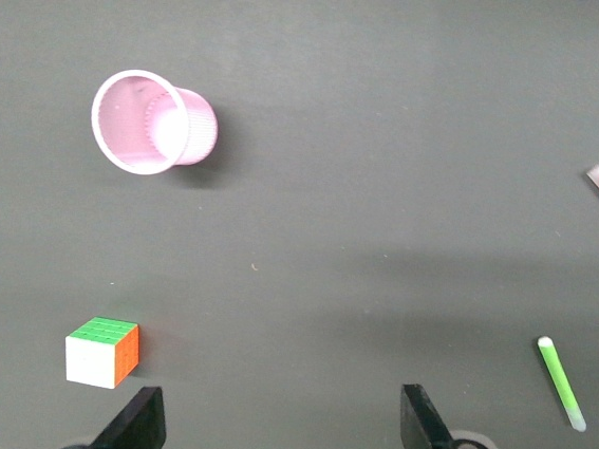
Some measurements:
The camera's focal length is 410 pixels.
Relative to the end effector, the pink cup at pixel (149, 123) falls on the left.
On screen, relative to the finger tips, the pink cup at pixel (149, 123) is higher.
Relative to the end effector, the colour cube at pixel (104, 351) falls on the left.
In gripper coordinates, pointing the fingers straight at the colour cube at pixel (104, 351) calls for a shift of 23.0 cm to the left and 7.3 cm down.
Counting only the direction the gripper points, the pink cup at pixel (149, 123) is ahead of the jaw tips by 28.4 cm.
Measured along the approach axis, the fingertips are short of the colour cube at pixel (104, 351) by 30.4 cm.
